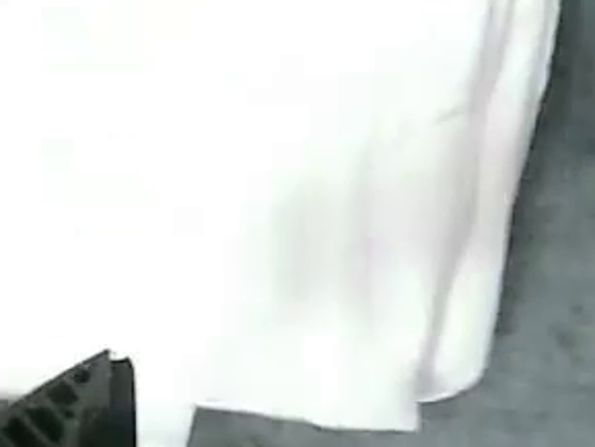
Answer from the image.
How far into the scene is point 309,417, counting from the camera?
It's about 17.3cm away.

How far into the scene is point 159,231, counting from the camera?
It's about 16.4cm away.

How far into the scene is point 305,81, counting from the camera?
It's about 15.7cm away.

